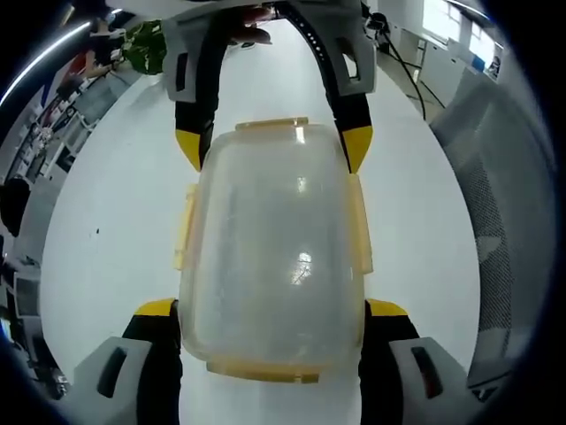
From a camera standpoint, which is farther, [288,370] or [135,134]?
[135,134]

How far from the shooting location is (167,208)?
0.697 feet

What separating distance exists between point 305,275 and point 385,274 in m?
0.089

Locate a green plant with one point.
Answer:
[146,49]

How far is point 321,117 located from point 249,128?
0.139 meters

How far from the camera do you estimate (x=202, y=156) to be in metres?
0.132

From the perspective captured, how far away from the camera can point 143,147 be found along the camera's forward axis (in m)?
0.286

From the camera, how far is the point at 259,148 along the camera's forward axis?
0.158 m

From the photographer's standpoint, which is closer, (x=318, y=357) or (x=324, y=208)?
(x=318, y=357)

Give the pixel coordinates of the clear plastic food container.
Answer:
(270, 257)

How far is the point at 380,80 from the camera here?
0.939ft

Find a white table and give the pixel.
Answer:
(115, 230)

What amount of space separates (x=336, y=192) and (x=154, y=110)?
50.4 centimetres

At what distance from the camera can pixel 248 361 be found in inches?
3.65

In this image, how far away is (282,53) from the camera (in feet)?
1.263

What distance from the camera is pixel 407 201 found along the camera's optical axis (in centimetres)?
17.5

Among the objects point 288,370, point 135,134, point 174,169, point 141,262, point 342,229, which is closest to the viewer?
point 288,370

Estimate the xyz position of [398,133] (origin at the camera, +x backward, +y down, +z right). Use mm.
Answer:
(-216, -119, 174)

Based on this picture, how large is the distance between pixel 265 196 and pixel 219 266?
0.063 metres

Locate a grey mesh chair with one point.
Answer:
(500, 230)

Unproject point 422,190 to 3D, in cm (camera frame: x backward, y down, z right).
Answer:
(-17.7, -2.8, 17.1)
